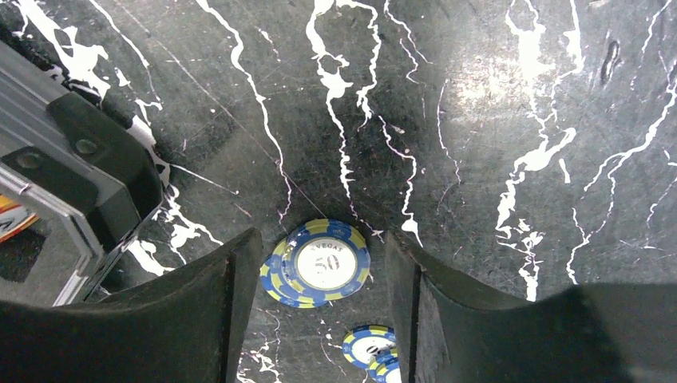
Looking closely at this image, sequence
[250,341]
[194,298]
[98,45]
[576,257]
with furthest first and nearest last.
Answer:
1. [250,341]
2. [576,257]
3. [98,45]
4. [194,298]

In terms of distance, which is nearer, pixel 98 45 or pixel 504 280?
pixel 98 45

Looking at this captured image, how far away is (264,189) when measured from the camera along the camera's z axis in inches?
6.01

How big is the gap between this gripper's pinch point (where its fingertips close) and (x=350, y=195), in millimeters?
22

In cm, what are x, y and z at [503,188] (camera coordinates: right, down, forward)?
(6.6, -0.3, 13.8)

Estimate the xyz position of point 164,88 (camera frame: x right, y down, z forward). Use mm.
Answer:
(-67, -41, 133)

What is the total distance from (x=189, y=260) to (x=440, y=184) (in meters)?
0.133

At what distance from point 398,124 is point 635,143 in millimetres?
85

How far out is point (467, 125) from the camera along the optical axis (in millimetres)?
127

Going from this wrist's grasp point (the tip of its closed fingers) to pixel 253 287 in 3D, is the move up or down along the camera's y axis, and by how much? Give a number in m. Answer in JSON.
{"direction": "down", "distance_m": 0.018}

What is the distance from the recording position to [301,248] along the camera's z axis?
15.4 cm

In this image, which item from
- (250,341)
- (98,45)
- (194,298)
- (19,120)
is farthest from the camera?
(250,341)

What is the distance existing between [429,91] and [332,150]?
0.043 meters

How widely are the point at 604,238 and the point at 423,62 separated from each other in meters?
0.109

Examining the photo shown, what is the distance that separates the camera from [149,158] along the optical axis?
0.137m

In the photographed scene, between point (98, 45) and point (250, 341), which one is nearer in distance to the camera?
point (98, 45)

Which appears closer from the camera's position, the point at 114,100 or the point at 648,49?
the point at 648,49

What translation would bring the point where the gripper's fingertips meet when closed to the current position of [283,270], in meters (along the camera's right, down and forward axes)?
(-0.018, 0.018, 0.012)

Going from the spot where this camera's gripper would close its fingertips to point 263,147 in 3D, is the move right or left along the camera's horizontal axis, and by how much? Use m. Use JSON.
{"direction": "left", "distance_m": 0.023}

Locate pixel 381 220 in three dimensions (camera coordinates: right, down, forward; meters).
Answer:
(0.019, 0.011, 0.154)

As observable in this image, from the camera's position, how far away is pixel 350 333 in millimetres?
197

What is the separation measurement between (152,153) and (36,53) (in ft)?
0.175

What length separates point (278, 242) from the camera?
0.552ft

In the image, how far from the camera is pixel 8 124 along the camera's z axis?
4.07 inches

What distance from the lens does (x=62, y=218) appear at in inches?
4.06

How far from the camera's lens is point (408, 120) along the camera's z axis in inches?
5.06

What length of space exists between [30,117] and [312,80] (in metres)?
0.092
